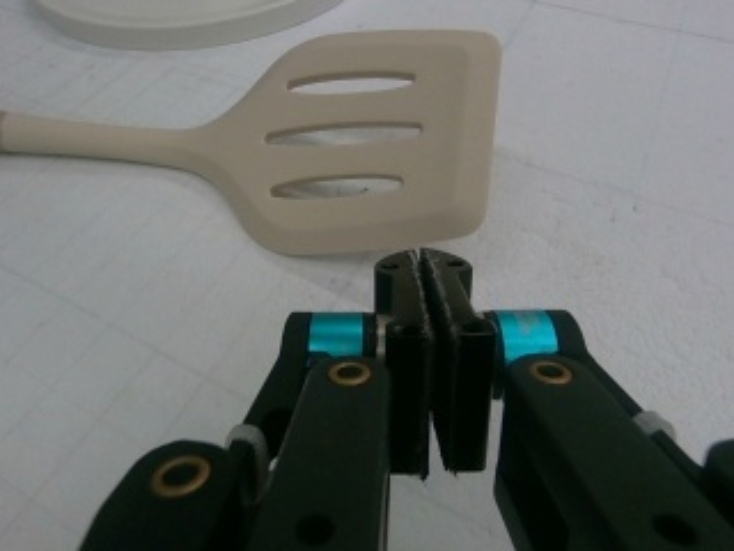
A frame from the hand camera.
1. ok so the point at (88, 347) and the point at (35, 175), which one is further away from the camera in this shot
point at (35, 175)
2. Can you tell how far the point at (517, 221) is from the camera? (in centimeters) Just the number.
17.5
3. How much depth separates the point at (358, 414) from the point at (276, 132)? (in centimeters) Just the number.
12.3
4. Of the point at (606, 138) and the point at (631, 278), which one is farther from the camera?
point at (606, 138)
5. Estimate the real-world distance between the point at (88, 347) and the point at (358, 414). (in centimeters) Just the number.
12.3
